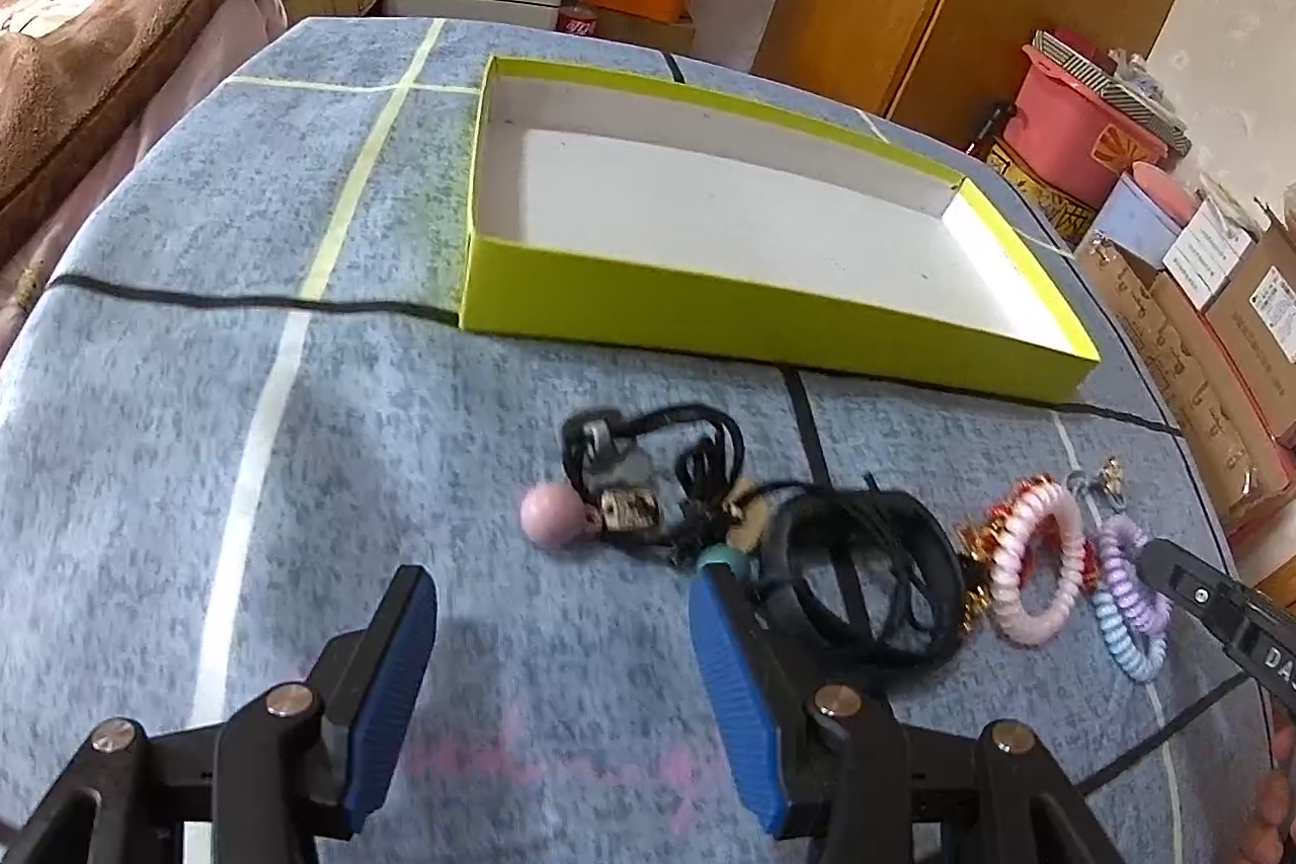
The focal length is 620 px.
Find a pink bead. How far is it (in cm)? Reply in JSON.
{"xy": [555, 519], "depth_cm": 14.0}
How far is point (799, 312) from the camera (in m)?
0.18
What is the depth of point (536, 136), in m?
0.26
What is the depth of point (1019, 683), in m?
0.14
